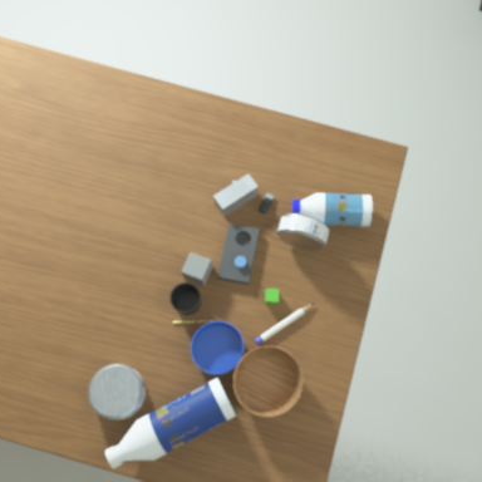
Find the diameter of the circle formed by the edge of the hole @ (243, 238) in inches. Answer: 1.1 inches
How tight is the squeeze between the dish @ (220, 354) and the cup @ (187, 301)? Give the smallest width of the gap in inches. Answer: 1.1 inches
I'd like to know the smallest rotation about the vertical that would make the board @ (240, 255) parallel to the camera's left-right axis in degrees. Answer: 79°
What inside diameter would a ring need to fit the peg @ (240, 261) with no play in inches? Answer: 0.8 inches
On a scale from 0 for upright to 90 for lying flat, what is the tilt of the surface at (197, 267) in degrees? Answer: 89°
